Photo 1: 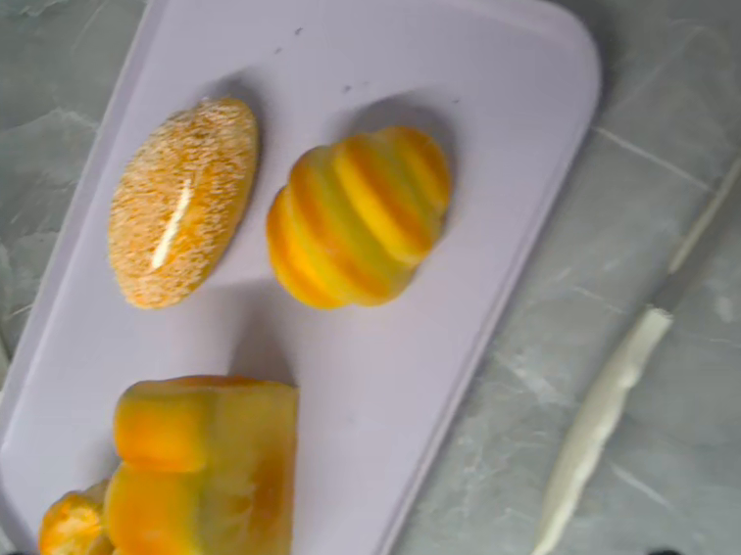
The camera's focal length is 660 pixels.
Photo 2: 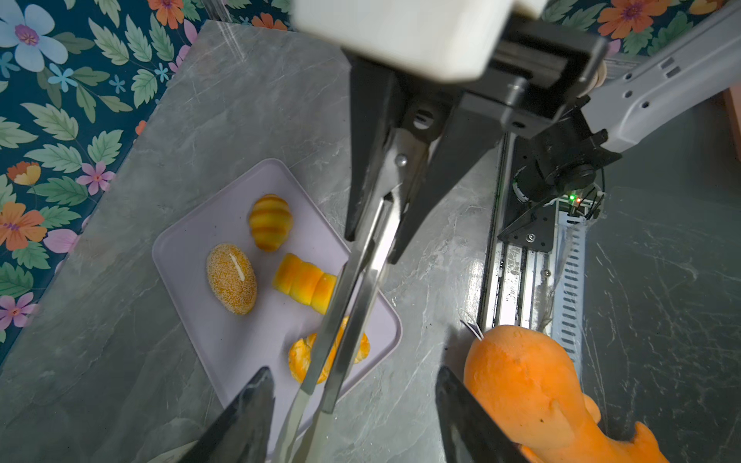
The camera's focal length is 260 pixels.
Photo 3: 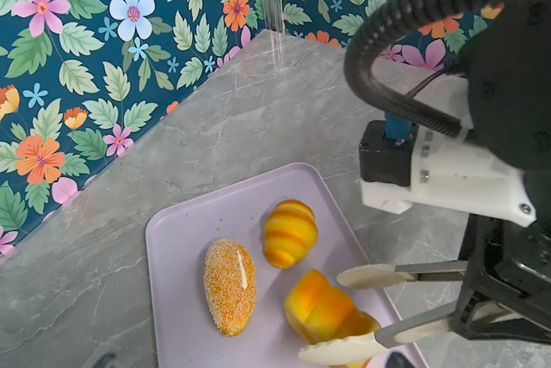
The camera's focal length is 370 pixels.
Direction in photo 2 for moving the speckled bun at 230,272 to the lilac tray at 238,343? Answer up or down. down
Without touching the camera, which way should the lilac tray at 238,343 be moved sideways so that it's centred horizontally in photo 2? right
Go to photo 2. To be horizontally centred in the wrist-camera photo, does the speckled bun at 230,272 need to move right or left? right
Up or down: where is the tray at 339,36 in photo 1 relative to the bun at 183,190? up
